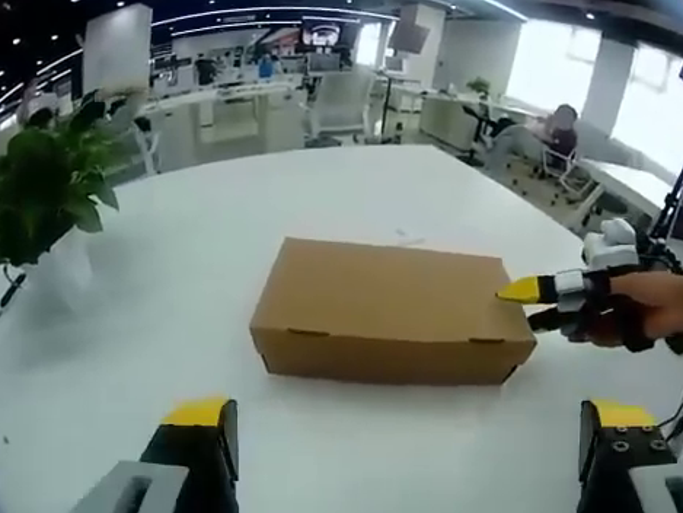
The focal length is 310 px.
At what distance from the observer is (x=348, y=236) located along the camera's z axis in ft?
1.92

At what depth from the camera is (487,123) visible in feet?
10.89

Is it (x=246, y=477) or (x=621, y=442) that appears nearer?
(x=621, y=442)

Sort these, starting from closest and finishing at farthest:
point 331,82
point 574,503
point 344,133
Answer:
1. point 574,503
2. point 331,82
3. point 344,133

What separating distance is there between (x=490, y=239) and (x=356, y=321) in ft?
1.43

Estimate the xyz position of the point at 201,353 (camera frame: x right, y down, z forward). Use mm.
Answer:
(-187, 120, 360)

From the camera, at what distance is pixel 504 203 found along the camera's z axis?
76.9 centimetres

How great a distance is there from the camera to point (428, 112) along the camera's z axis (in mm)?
4312

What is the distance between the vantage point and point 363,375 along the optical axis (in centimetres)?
32.9

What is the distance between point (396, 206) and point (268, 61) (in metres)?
5.43

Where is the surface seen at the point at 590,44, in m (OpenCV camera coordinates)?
(3.881, -3.759, 2.967)

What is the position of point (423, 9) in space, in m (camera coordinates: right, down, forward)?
(1.338, -5.116, 4.691)

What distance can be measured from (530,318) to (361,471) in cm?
25.8

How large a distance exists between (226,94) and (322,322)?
3063 mm

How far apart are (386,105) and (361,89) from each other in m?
1.43

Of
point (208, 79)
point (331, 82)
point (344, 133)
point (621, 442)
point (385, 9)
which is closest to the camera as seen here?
point (621, 442)

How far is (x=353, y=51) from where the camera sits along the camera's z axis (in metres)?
2.86

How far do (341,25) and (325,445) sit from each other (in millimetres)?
3522

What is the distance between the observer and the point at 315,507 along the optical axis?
0.718 feet

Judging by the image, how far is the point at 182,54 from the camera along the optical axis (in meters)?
4.31

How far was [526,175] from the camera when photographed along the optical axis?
3213 mm

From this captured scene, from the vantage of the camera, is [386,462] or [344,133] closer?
[386,462]
